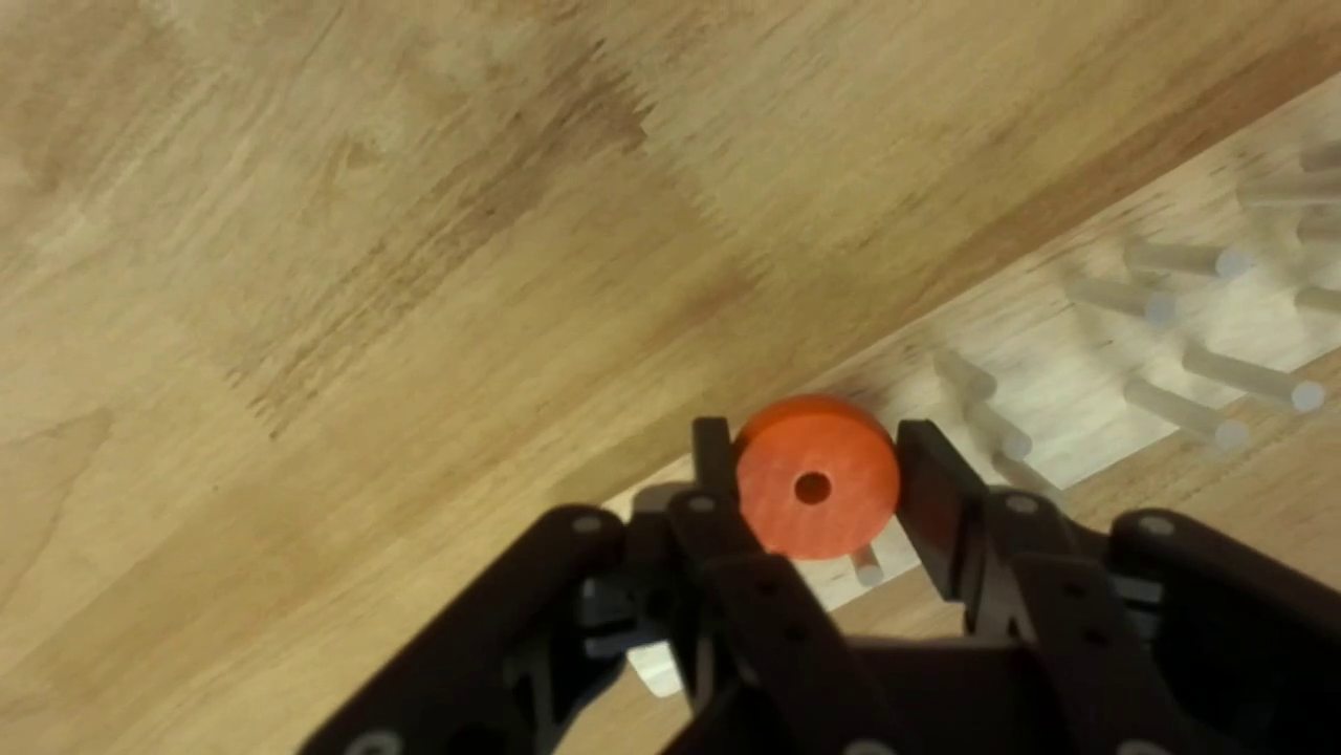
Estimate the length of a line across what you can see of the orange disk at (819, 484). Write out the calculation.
Physical size ≈ 3.4 cm
Edge pixels: (807, 396), (830, 557)
Apparent size = √((830 − 807)² + (557 − 396)²) = 163 px
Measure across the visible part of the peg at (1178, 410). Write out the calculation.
Physical size ≈ 3.1 cm
Edge pixels: (1126, 386), (1245, 442)
Apparent size = √((1245 − 1126)² + (442 − 386)²) = 132 px
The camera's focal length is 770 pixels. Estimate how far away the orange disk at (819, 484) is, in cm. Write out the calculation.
Depth = focal length × physical size ÷ apparent size = 770 × 3.4 ÷ 163 = 16.1 cm
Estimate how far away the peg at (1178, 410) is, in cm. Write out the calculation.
Depth = focal length × physical size ÷ apparent size = 770 × 3.1 ÷ 132 = 18.1 cm
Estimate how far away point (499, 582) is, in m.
0.105
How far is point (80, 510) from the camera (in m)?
0.221
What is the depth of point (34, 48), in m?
0.197
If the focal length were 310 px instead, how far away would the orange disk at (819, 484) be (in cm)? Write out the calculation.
Depth = focal length × physical size ÷ apparent size = 310 × 3.4 ÷ 163 = 6.5 cm
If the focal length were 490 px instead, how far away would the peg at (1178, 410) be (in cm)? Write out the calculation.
Depth = focal length × physical size ÷ apparent size = 490 × 3.1 ÷ 132 = 11.5 cm
